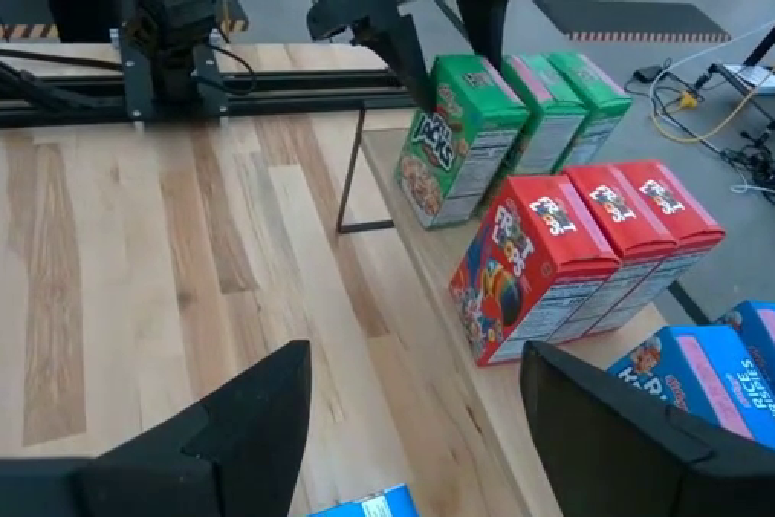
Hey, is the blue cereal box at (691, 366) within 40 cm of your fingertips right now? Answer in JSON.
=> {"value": true}
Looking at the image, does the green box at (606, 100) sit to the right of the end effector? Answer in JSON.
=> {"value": true}
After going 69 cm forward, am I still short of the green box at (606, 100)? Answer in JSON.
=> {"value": false}
